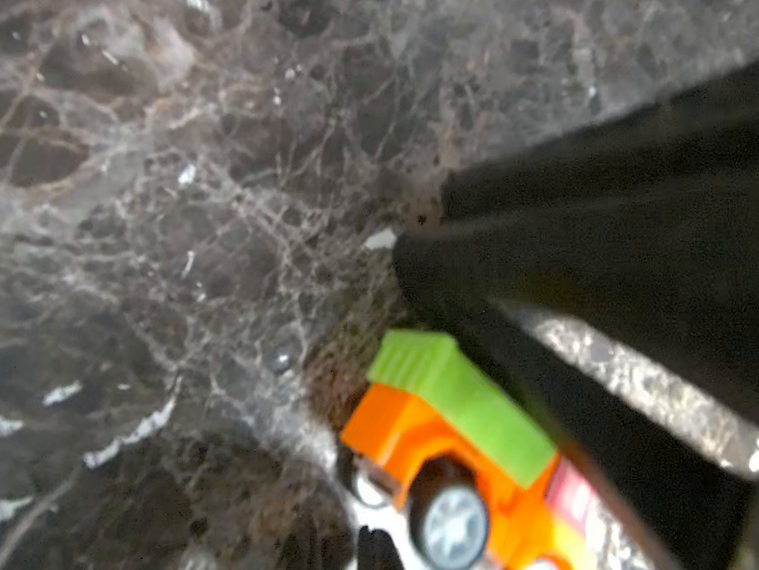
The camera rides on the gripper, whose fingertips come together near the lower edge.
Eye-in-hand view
Straight-line distance, gripper fingertips to the orange-and-green toy truck seen at 455,456?
1) 11 centimeters
2) 3 centimeters
3) 21 centimeters
4) 6 centimeters
Answer: 2
